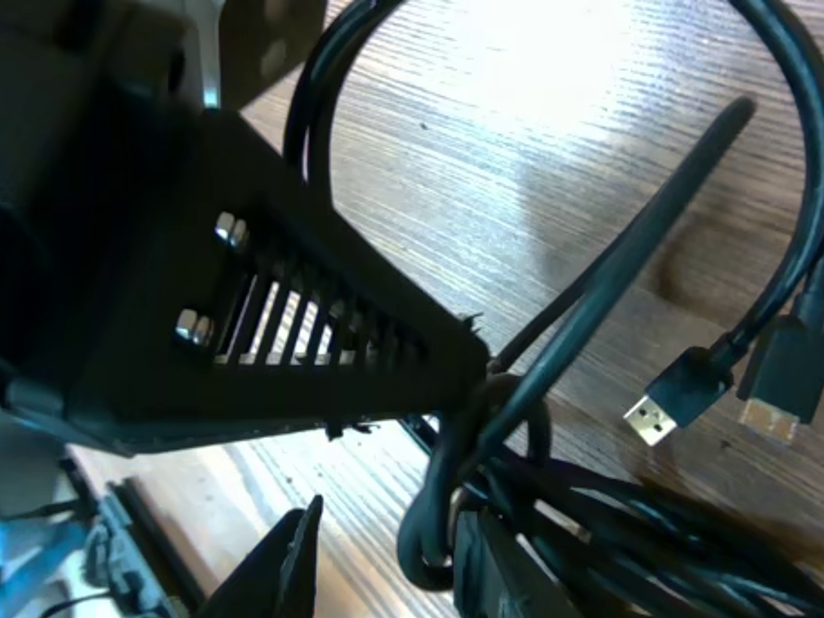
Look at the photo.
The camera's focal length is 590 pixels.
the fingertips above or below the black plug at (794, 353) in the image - below
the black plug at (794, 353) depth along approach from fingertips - 44 mm
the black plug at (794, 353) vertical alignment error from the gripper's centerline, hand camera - up by 11 mm
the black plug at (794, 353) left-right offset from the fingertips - right by 89 mm
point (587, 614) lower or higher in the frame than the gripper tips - lower
